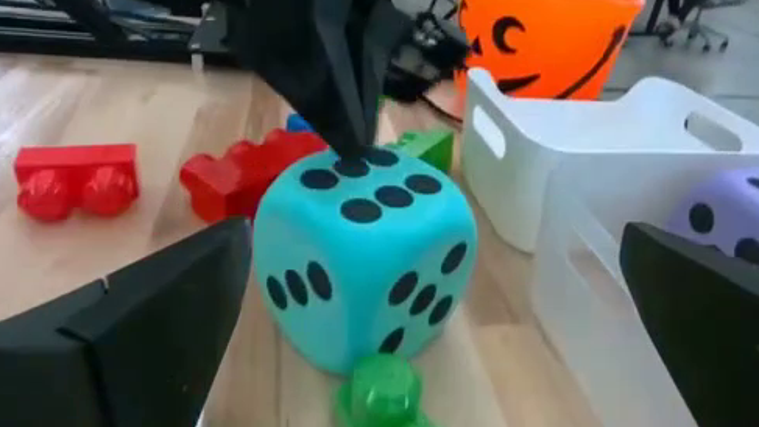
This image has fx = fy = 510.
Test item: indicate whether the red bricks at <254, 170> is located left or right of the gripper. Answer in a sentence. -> To reach the red bricks at <254, 170>, the hand has to go left.
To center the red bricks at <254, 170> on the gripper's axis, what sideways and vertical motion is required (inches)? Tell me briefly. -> It's 3.8 inches left and 2.6 inches down.
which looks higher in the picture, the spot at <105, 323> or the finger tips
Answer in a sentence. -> In the picture, the finger tips appear higher than the spot at <105, 323>.
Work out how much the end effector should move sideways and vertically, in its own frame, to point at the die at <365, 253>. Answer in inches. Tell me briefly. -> Move 0.8 inches left and 1.6 inches down.
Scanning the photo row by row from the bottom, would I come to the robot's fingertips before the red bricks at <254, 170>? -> Yes.
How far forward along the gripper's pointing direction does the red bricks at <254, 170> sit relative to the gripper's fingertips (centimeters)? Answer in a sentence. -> The fingertips would draw level with the red bricks at <254, 170> after a forward move of 20.0 centimeters.
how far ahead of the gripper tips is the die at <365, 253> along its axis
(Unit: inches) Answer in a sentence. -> For the fingertips to be even with the die at <365, 253>, the arm must advance 2.4 inches.
